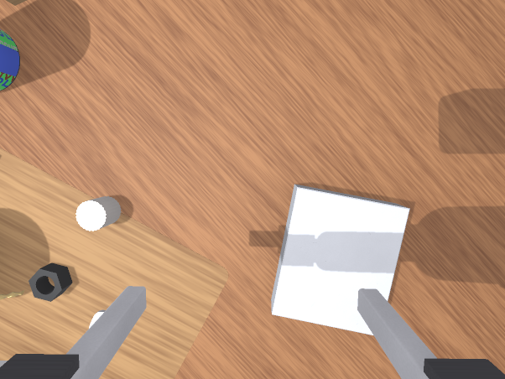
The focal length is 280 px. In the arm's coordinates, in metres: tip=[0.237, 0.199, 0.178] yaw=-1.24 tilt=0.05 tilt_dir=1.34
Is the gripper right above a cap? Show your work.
Cap: pixel (98, 213)
Going straight down, the gripper lands at: (257, 241)
Gap right in the picture ≈ -0.123 m
Gap up in the picture ≈ 0.025 m
Picture right, in the arm's axes = (cos(yaw), sin(yaw)) = (cos(-1.24), sin(-1.24)) = (0.325, -0.946)
Picture up, in the arm's axes = (-sin(yaw), cos(yaw)) = (0.946, 0.325)
Move = gap right * picture right + gap up * picture up = -0.123 * (0.325, -0.946) + 0.025 * (0.946, 0.325) = (-0.016, 0.124) m
New position = tip + move = (0.237, 0.199) + (-0.016, 0.124) = (0.221, 0.323) m
Distance to move = sqrt((-0.016)^2 + 0.124^2) = 0.125 m
Lined up (within 0.02 m)? 0.125 >= 0.02, so no
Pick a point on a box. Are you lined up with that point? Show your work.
Box: pixel (335, 256)
Going straight down, the gripper lands at: (257, 241)
Gap right in the picture ≈ 0.060 m
Gap up in the picture ≈ -0.003 m
Picture right, in the arm's axes = (cos(yaw), sin(yaw)) = (cos(-1.24), sin(-1.24)) = (0.325, -0.946)
Picture up, in the arm's axes = (-sin(yaw), cos(yaw)) = (0.946, 0.325)
Move = gap right * picture right + gap up * picture up = 0.060 * (0.325, -0.946) + (-0.003) * (0.946, 0.325) = (0.017, -0.058) m
New position = tip + move = (0.237, 0.199) + (0.017, -0.058) = (0.254, 0.141) m
Distance to move = sqrt(0.017^2 + (-0.058)^2) = 0.060 m
Lined up (within 0.02 m)? 0.060 >= 0.02, so no
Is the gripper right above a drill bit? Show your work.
Drill bit: pixel (2, 296)
Going straight down, the gripper lands at: (257, 241)
Gap right in the picture ≈ -0.224 m
Gap up in the picture ≈ -0.055 m
Picture right, in the arm's axes = (cos(yaw), sin(yaw)) = (cos(-1.24), sin(-1.24)) = (0.325, -0.946)
Picture up, in the arm's axes = (-sin(yaw), cos(yaw)) = (0.946, 0.325)
Move = gap right * picture right + gap up * picture up = -0.224 * (0.325, -0.946) + (-0.055) * (0.946, 0.325) = (-0.125, 0.194) m
New position = tip + move = (0.237, 0.199) + (-0.125, 0.194) = (0.112, 0.393) m
Distance to move = sqrt((-0.125)^2 + 0.194^2) = 0.231 m
Lined up (within 0.02 m)? 0.231 >= 0.02, so no
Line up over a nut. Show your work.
Nut: pixel (44, 282)
Going straight down, the gripper lands at: (257, 241)
Gap right in the picture ≈ -0.184 m
Gap up in the picture ≈ -0.041 m
Picture right, in the arm's axes = (cos(yaw), sin(yaw)) = (cos(-1.24), sin(-1.24)) = (0.325, -0.946)
Picture up, in the arm's axes = (-sin(yaw), cos(yaw)) = (0.946, 0.325)
Move = gap right * picture right + gap up * picture up = -0.184 * (0.325, -0.946) + (-0.041) * (0.946, 0.325) = (-0.099, 0.161) m
New position = tip + move = (0.237, 0.199) + (-0.099, 0.161) = (0.138, 0.360) m
Distance to move = sqrt((-0.099)^2 + 0.161^2) = 0.189 m
Lined up to begin with (within 0.02 m)? 0.189 >= 0.02, so no
